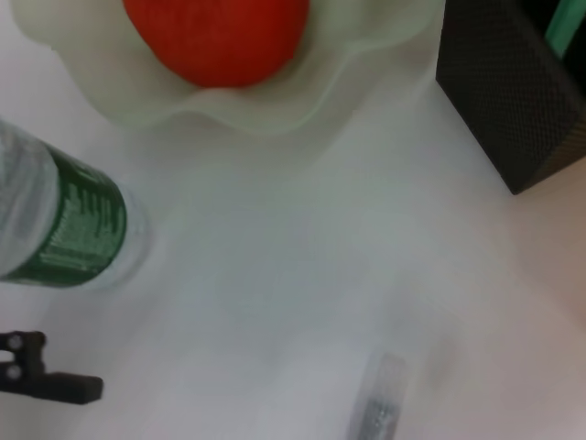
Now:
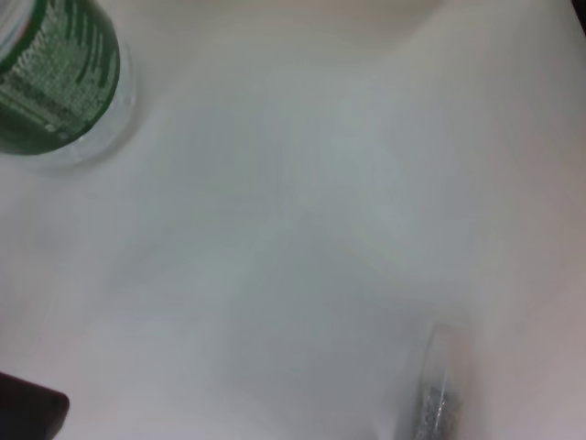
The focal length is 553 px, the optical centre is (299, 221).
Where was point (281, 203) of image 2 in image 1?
[258, 285]
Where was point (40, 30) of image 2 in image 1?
[63, 217]
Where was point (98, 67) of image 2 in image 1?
[109, 222]
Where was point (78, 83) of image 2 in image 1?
[96, 237]
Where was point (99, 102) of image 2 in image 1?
[114, 243]
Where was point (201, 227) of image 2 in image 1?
[204, 313]
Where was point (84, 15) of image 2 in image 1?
[93, 194]
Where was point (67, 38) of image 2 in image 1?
[82, 214]
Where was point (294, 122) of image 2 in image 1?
[259, 223]
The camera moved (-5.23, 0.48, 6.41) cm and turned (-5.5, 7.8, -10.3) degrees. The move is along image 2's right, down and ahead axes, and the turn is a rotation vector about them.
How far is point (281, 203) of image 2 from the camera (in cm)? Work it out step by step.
Match in image 1: (258, 285)
Lens distortion: small
Without the rotation = (258, 285) rotated by (5.5, -7.8, 10.3) degrees = (176, 217)
Disparity in x = 176 − 281 = -105 px
Pixels from centre = 176 − 299 = -123 px
Depth = (focal length × move right − pixels from centre × move ahead) / disparity = (553 × (-5.23) − (-123) × 6.41) / (-105) = (-2892.19 − (-788.43)) / (-105) = -2103.76 / (-105) = 20.0 cm
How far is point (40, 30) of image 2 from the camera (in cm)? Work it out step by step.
Match in image 1: (63, 217)
Lens distortion: small
Without the rotation = (63, 217) rotated by (5.5, -7.8, 10.3) degrees = (-25, 109)
Disparity in y = 109 − 30 = 79 px
Pixels from centre = 109 − 221 = -112 px
Depth = (focal length × move down − pixels from centre × move ahead) / disparity = (553 × 0.48 − (-112) × 6.41) / 79 = (265.44 − (-717.92)) / 79 = 983.36 / 79 = 12.4 cm
